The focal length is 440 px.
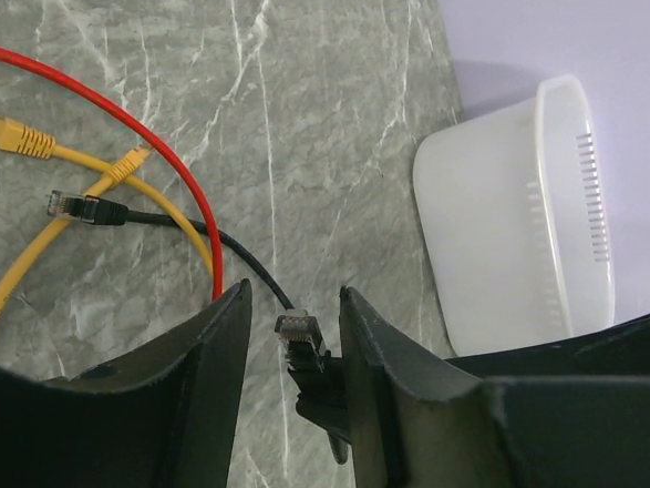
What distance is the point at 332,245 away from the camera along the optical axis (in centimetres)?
39.1

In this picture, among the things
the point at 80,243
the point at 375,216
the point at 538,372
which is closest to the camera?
the point at 538,372

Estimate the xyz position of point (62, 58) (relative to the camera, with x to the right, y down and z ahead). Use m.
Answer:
(-0.143, -0.101, 0.228)

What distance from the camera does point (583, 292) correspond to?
632mm

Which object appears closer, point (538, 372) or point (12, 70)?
point (538, 372)

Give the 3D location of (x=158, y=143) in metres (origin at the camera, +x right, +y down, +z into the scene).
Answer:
(-0.095, -0.057, 0.243)

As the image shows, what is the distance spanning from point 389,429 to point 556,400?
0.03m

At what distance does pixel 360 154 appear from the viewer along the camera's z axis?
17.02 inches

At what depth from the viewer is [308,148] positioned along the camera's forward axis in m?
0.38

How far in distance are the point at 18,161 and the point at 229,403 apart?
182mm

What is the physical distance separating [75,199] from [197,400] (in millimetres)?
152

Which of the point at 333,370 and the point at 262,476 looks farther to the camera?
the point at 262,476

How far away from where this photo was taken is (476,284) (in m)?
0.48

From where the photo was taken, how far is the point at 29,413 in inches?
1.51

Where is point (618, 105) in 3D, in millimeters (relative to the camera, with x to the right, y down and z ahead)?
(374, -176, 557)

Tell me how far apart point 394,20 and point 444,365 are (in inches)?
20.12

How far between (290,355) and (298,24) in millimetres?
329

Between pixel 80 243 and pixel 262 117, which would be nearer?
pixel 80 243

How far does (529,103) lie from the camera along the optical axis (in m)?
0.41

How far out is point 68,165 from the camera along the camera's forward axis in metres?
0.23

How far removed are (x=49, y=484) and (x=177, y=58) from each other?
290mm

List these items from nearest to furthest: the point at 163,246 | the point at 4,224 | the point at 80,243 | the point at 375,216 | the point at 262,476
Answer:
the point at 4,224, the point at 80,243, the point at 163,246, the point at 262,476, the point at 375,216

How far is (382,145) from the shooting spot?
0.47 meters
